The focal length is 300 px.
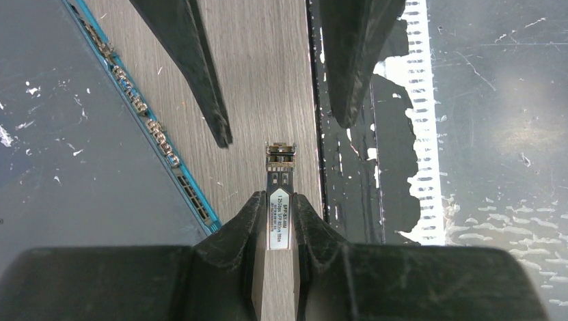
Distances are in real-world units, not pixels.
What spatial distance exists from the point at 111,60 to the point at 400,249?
0.381 m

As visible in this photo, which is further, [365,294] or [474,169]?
[474,169]

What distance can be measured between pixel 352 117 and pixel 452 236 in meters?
0.278

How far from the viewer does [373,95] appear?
1.080ft

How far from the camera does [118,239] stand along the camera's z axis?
0.303 m

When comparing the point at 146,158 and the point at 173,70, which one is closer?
the point at 146,158

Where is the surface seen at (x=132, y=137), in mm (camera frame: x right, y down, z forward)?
(-155, -24, 301)

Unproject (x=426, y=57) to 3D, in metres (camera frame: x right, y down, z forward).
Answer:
(0.158, -0.115, 0.327)

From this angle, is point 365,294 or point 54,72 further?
point 54,72

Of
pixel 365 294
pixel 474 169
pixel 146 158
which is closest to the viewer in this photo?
pixel 365 294

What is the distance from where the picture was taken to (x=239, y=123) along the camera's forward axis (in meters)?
0.339

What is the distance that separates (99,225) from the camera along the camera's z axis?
0.997 ft

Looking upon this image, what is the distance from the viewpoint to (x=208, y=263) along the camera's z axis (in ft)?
0.141

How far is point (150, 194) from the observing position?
30.1 centimetres

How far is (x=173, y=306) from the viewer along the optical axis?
0.033 metres

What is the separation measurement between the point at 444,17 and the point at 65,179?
445 mm

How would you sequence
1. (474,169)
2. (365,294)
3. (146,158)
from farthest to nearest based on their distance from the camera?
(474,169)
(146,158)
(365,294)

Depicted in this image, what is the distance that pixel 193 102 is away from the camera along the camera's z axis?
34.1 centimetres

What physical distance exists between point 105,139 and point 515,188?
17.40 inches

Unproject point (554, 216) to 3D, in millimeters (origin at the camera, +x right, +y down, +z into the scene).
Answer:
(295, 61, 321)

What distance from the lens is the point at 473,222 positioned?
1.068 feet

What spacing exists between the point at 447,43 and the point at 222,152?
0.279m

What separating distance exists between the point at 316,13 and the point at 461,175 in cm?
24.3
